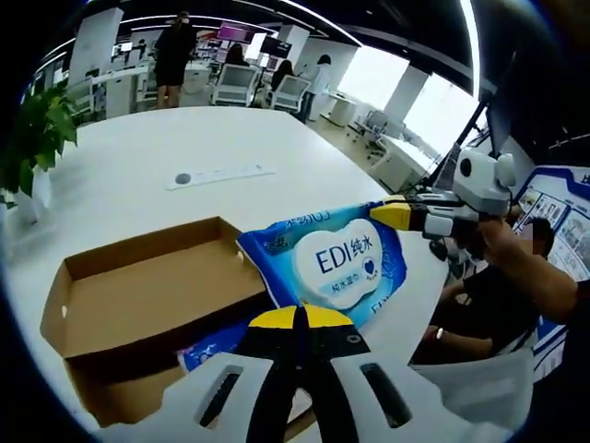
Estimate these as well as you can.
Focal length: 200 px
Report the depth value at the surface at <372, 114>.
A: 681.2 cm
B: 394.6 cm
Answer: B
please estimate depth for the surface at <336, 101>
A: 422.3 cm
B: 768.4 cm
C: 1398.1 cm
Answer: A
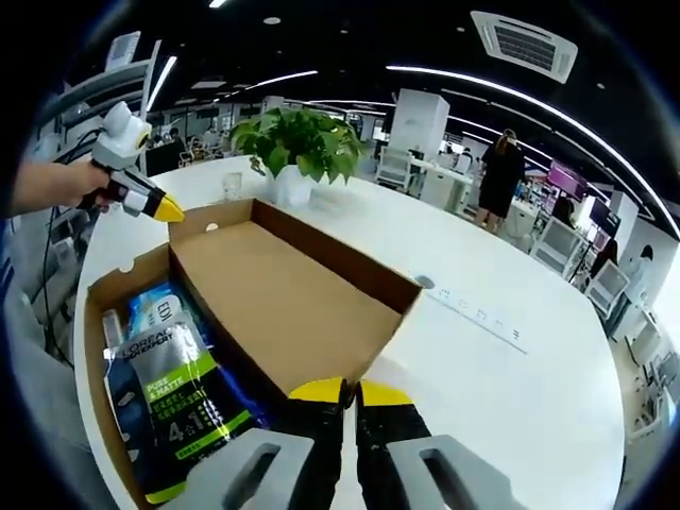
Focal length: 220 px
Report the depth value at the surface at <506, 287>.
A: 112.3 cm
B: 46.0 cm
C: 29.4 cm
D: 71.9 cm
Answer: B
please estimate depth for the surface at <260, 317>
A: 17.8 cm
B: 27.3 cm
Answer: A
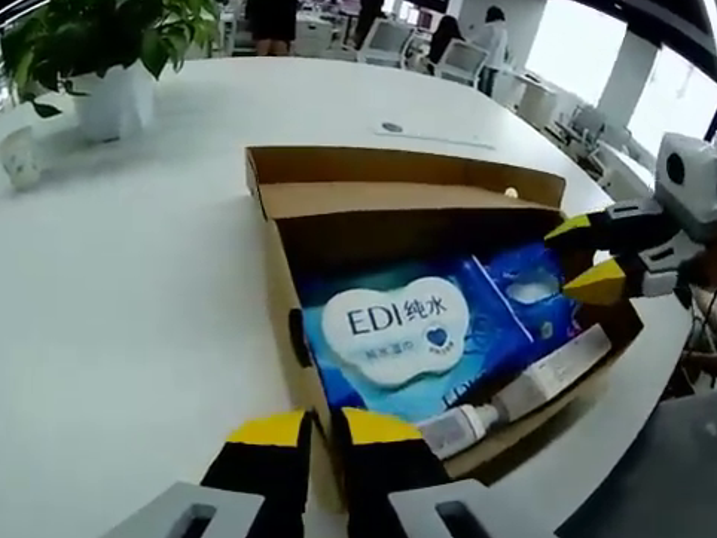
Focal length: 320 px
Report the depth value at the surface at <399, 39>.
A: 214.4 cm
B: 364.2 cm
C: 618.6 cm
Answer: A
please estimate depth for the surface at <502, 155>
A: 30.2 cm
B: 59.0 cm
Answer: B
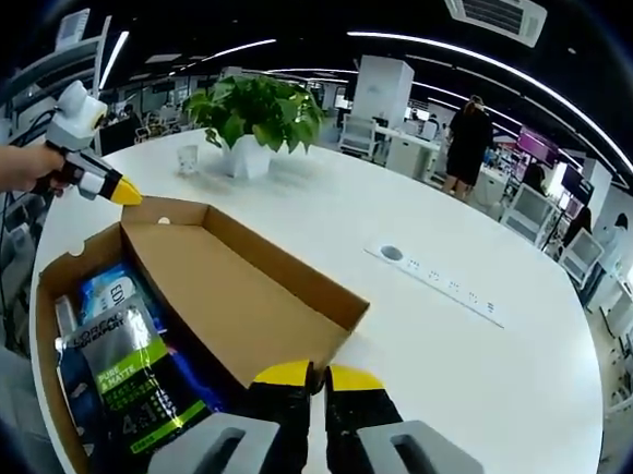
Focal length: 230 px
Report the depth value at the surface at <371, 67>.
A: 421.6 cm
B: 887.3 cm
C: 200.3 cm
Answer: A
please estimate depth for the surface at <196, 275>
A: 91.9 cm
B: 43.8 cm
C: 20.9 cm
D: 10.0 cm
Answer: C
